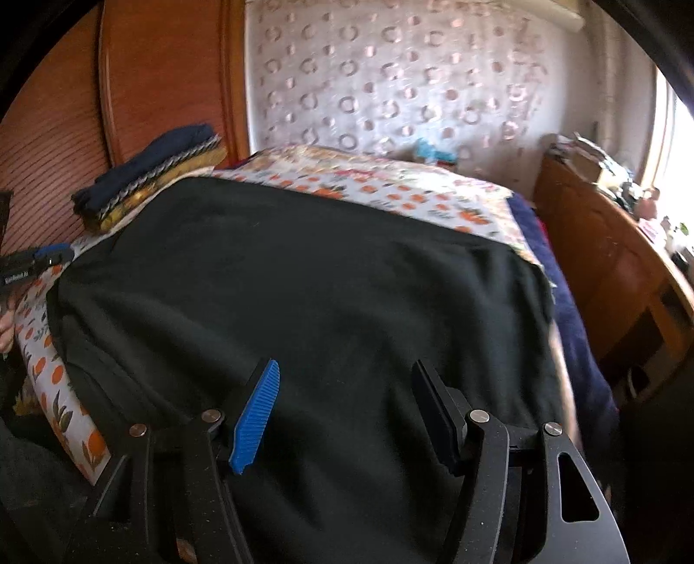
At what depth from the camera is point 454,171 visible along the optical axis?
1587mm

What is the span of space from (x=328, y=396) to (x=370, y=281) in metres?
0.135

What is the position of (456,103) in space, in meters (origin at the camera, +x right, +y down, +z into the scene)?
(0.752, -1.332, 1.397)

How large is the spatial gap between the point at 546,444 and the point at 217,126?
4.727 ft

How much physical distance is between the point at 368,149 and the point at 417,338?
1.958 m

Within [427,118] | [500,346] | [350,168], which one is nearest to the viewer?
[500,346]

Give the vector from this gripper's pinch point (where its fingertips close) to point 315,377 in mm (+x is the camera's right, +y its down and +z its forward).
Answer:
(-24, 24, 71)

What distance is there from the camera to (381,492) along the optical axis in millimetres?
138

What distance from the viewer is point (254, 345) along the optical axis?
0.216 metres

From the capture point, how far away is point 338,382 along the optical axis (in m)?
0.199

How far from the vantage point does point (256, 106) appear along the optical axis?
5.549 feet

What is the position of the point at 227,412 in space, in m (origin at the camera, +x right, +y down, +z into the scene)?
(-0.040, 0.039, 0.080)

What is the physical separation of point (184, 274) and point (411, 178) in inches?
44.70

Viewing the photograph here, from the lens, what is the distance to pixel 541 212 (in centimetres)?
150.6

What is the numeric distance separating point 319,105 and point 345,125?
25.3 centimetres

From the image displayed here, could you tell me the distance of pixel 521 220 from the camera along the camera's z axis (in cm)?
98.7

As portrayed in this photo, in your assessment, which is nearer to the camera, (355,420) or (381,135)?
(355,420)

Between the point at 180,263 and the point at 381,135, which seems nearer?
the point at 180,263

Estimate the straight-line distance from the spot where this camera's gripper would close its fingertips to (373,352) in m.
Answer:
0.093

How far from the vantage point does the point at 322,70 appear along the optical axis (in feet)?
4.681

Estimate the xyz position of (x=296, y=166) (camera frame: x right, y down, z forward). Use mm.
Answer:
(-243, -630, 1186)

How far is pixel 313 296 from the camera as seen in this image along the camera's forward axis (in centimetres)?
26.2

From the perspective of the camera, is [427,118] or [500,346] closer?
[500,346]

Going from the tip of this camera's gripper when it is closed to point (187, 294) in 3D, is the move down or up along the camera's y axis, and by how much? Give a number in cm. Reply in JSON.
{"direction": "up", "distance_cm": 4.0}

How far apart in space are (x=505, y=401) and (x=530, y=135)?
6.760 ft

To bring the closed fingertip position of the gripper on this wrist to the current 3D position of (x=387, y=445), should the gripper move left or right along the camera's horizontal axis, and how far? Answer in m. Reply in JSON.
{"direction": "right", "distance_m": 0.027}

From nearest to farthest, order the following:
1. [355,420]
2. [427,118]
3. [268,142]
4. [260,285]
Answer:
[355,420] → [260,285] → [427,118] → [268,142]
